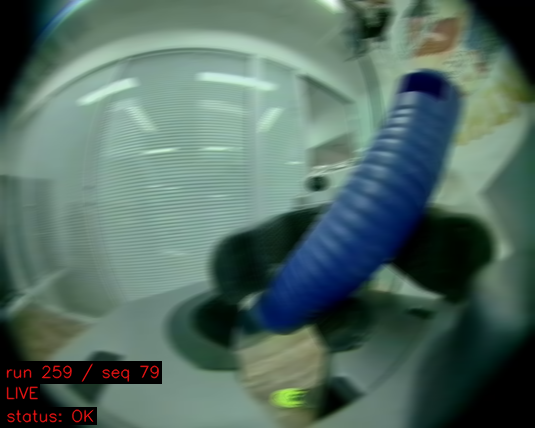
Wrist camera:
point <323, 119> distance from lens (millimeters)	2312
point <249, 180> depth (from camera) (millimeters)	889
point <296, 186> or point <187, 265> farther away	point <296, 186>
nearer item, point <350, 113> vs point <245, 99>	point <245, 99>
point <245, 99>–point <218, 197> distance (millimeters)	821
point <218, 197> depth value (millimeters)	814
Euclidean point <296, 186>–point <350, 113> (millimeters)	1581
